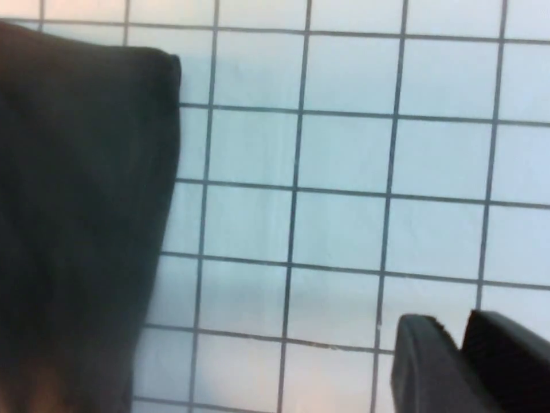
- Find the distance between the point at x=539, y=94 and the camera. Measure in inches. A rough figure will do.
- ~10 inches.
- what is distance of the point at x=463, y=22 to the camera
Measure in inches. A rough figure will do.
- ~10 inches.
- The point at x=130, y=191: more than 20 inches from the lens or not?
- No.
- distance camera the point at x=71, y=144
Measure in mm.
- ~277 millimeters.
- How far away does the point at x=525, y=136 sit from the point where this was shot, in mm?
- ~257 millimeters.
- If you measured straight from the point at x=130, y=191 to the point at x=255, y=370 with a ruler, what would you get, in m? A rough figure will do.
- ~0.12 meters.
